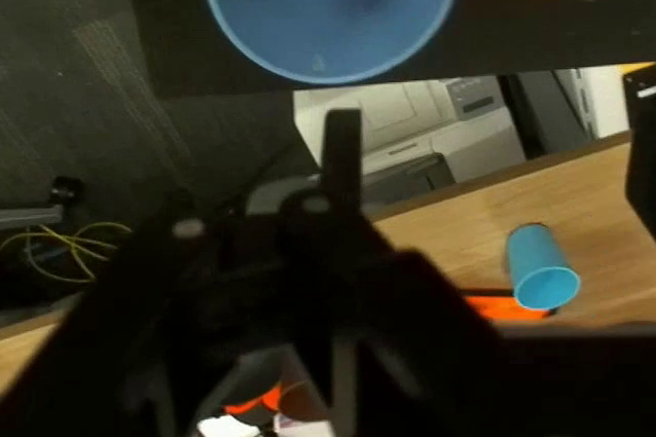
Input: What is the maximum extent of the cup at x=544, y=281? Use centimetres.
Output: 10.9
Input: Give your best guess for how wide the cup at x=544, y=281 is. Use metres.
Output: 0.075
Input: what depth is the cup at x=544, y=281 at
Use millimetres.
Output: 935
